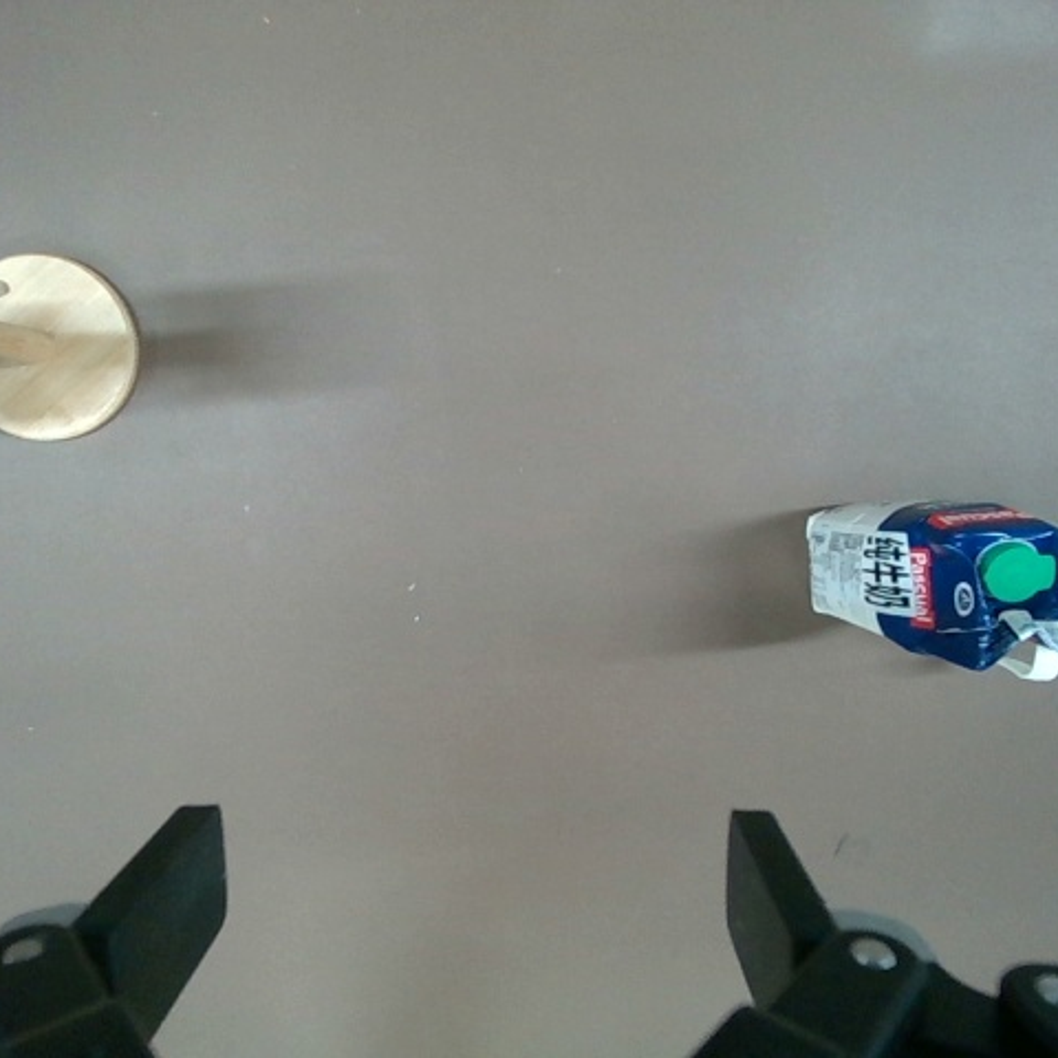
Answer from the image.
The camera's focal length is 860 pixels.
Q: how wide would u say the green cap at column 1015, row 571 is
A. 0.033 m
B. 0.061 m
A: A
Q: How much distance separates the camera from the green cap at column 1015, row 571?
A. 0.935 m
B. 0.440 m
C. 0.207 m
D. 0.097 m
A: B
